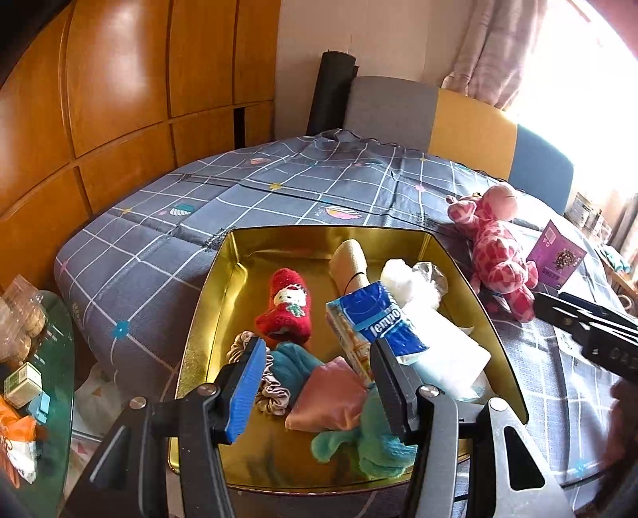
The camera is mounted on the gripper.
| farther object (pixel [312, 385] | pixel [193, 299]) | Pixel [193, 299]. |
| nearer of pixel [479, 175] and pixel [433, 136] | Pixel [479, 175]. |
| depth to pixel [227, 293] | 28.0 cm. |
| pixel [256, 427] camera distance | 17.4 cm. |
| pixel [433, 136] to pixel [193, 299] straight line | 101.0 cm. |
